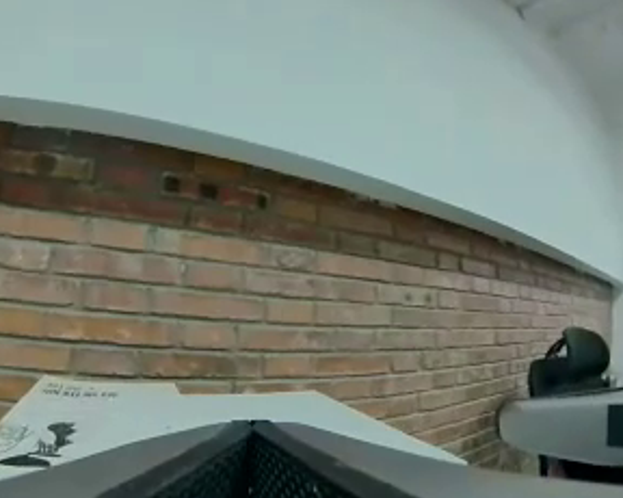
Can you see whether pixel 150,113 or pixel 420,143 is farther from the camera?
The farther one is pixel 420,143.
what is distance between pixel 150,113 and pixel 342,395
The distance is about 701 mm.
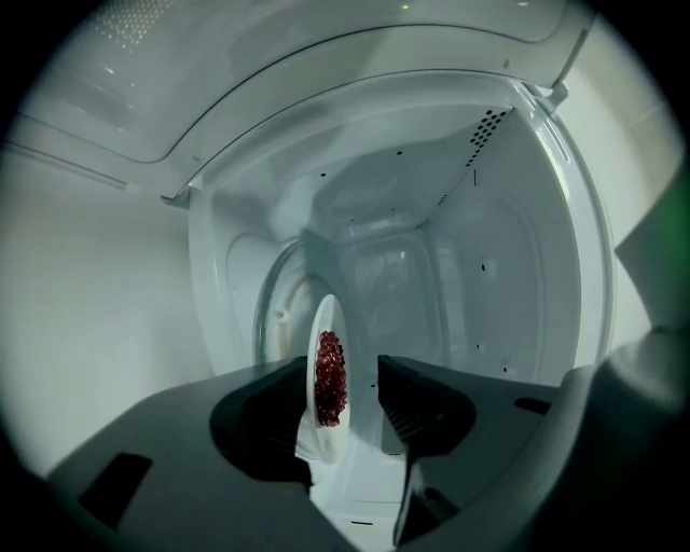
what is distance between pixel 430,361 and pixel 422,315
The distance is about 94 mm.
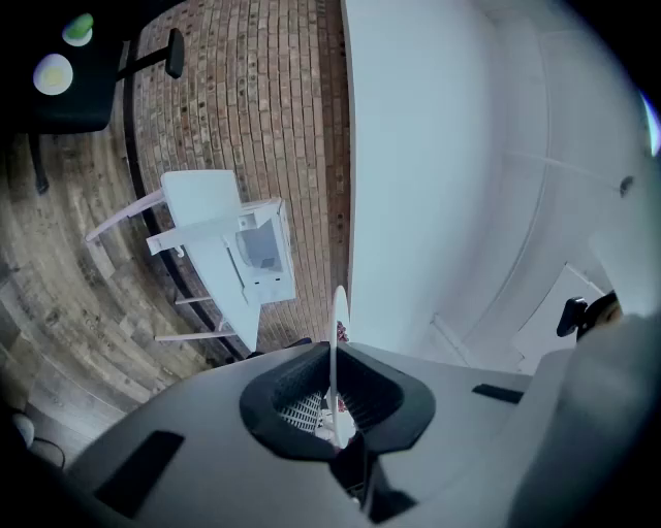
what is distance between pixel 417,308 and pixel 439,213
The distance is about 1048 mm.
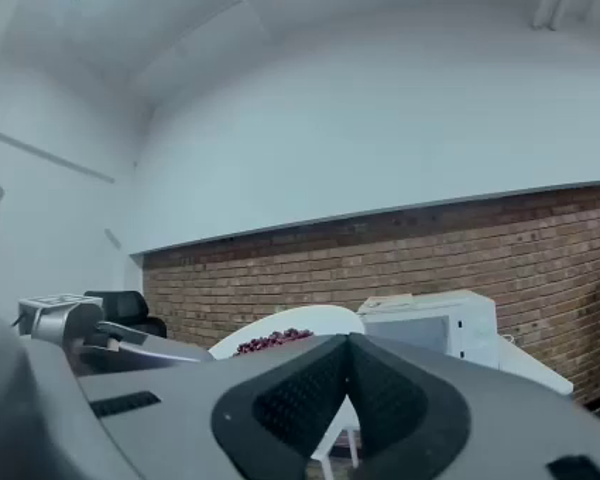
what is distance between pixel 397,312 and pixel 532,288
The distance is about 819 mm.
